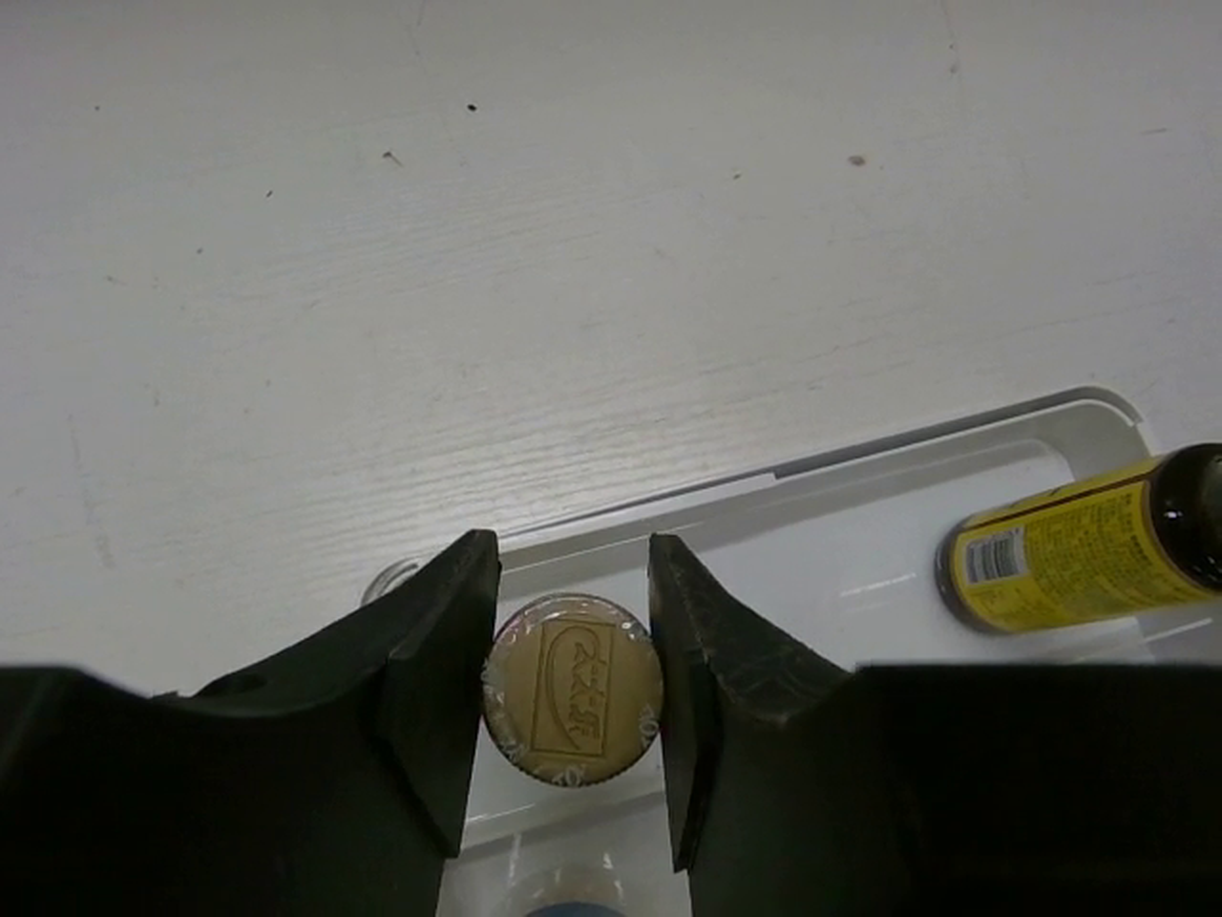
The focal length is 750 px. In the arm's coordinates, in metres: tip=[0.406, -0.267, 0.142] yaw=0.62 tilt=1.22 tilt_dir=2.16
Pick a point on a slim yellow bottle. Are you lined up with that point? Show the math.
Slim yellow bottle: at (1121, 543)
Spot straight below the gripper: (560, 629)
Offset right in the image ≈ 0.139 m
Offset up in the image ≈ 0.010 m
Image right, in the arm's axes = (cos(yaw), sin(yaw)) = (cos(0.62), sin(0.62)) = (0.814, 0.581)
Image up, in the arm's axes = (-sin(yaw), cos(yaw)) = (-0.581, 0.814)
Move = offset right × image right + offset up × image up = 0.139 × (0.814, 0.581) + 0.010 × (-0.581, 0.814) = (0.107, 0.089) m
Target = tip + move = (0.406, -0.267) + (0.107, 0.089) = (0.513, -0.178) m
Length of the move = √(0.107² + 0.089²) = 0.139 m
Lined up (within 0.02 m)? 0.139 ≥ 0.02, so no
